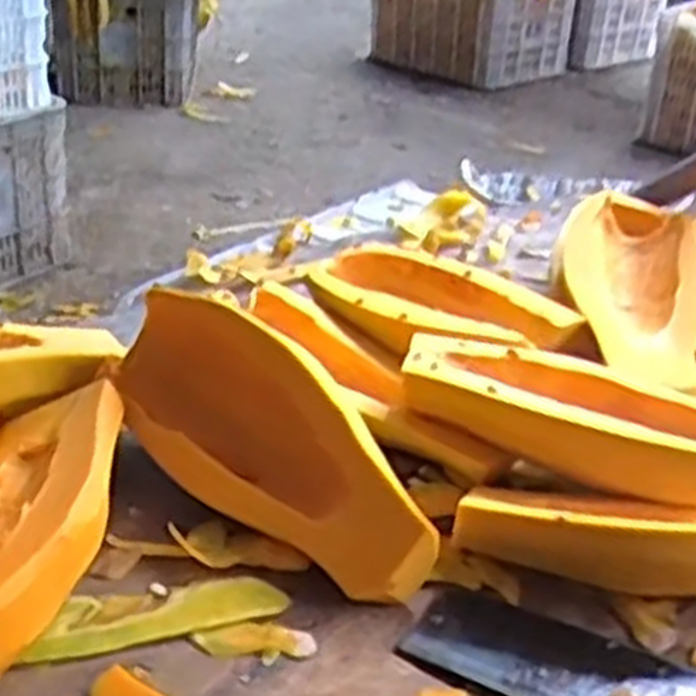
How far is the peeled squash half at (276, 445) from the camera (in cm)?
70.3
